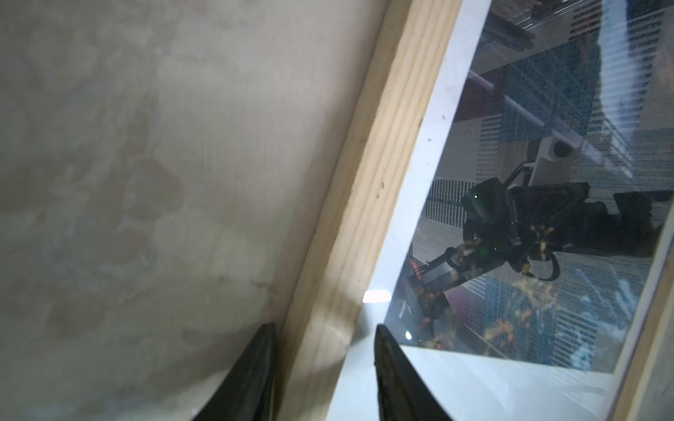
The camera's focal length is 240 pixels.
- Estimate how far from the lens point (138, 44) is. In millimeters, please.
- Point (138, 44) sits about 73 mm away.
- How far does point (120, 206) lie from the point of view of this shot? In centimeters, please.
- 7.6 cm.
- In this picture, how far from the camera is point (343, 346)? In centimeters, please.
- 9.0 cm or so.
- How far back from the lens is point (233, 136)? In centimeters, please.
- About 8.5 cm.
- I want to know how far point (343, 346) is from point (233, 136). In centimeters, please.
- roughly 8.4 cm
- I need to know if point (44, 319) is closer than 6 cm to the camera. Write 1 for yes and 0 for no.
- 0
